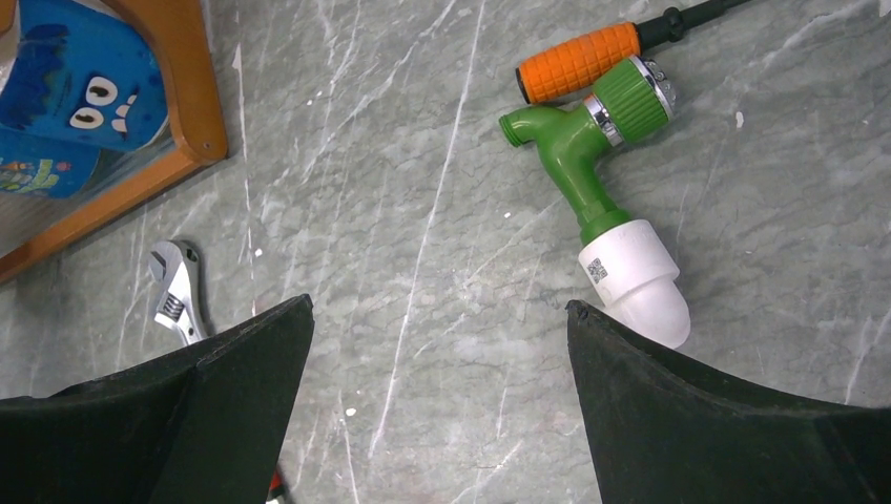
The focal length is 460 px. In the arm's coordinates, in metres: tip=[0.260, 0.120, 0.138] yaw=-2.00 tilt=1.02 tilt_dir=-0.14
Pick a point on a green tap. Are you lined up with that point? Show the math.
Green tap: at (594, 179)
Where the gripper would land if lowered vertically: (540, 298)
Gap right in the picture ≈ 0.036 m
Gap up in the picture ≈ 0.061 m
Picture right, in the arm's axes = (cos(yaw), sin(yaw)) = (cos(-2.00), sin(-2.00)) = (-0.416, -0.909)
Picture up, in the arm's axes = (-sin(yaw), cos(yaw)) = (0.909, -0.416)
Move = gap right · picture right + gap up · picture up = 0.036 · (-0.416, -0.909) + 0.061 · (0.909, -0.416) = (0.040, -0.058) m
New position = tip + move = (0.260, 0.120) + (0.040, -0.058) = (0.300, 0.062) m
Distance to move = √(0.040² + (-0.058)²) = 0.070 m
Lined up (within 0.02 m)? 0.070 ≥ 0.02, so no
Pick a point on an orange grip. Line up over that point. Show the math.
Orange grip: at (578, 61)
Where the gripper would land if lowered vertically: (540, 298)
Gap right in the picture ≈ 0.030 m
Gap up in the picture ≈ 0.125 m
Picture right, in the arm's axes = (cos(yaw), sin(yaw)) = (cos(-2.00), sin(-2.00)) = (-0.416, -0.909)
Picture up, in the arm's axes = (-sin(yaw), cos(yaw)) = (0.909, -0.416)
Move = gap right · picture right + gap up · picture up = 0.030 · (-0.416, -0.909) + 0.125 · (0.909, -0.416) = (0.101, -0.079) m
New position = tip + move = (0.260, 0.120) + (0.101, -0.079) = (0.361, 0.041) m
Distance to move = √(0.101² + (-0.079)²) = 0.128 m
Already lined up (within 0.02 m)? 0.128 ≥ 0.02, so no
